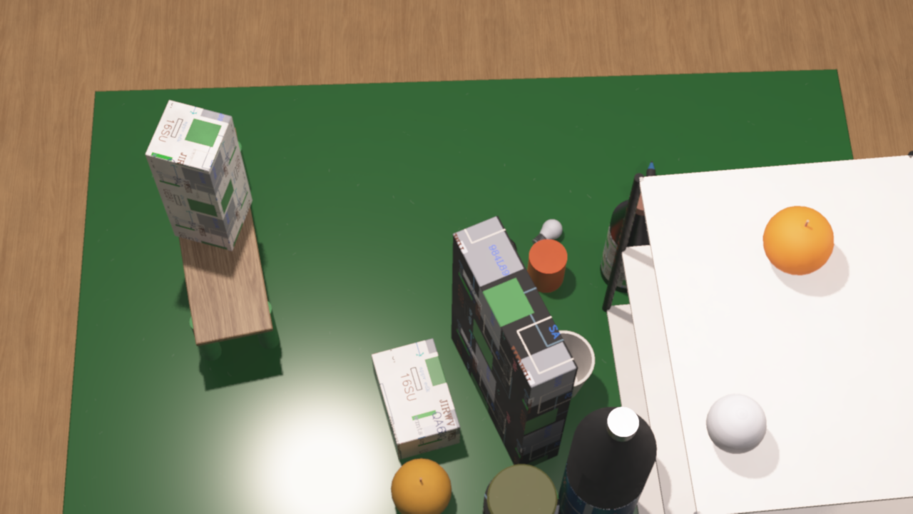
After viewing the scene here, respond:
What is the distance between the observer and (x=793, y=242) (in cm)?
142.7

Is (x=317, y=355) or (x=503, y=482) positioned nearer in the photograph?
(x=503, y=482)

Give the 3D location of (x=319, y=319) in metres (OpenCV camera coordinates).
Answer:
(-0.170, 0.078, 1.819)

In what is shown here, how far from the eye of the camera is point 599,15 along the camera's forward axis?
2763mm

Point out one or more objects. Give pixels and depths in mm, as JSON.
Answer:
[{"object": "bulb", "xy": [549, 231], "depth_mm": 1850}, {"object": "bottle", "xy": [608, 463], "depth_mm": 1470}]

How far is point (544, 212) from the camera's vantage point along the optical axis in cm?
188.7

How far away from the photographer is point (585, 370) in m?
1.745

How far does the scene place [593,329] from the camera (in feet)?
5.961

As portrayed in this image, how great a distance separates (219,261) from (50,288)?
86.6cm

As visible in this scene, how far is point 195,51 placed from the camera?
8.919 ft

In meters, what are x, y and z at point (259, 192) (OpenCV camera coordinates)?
(-0.256, -0.084, 1.896)

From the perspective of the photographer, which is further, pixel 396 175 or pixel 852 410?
pixel 396 175

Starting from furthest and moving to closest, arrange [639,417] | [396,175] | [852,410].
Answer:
[396,175]
[639,417]
[852,410]

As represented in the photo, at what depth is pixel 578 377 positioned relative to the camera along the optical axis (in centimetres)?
177.9

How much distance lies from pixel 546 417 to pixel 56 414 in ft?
3.665

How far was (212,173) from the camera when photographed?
159.1 centimetres

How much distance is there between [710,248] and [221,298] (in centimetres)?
58.9

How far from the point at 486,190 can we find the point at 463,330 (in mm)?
258
